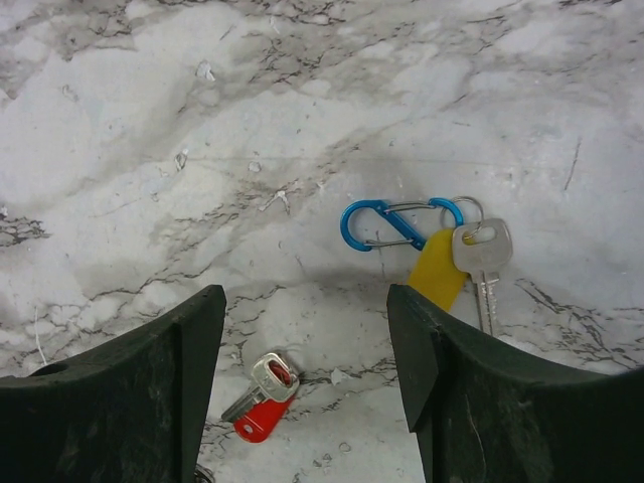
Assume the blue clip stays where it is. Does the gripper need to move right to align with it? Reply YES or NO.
YES
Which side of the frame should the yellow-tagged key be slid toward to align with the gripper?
left
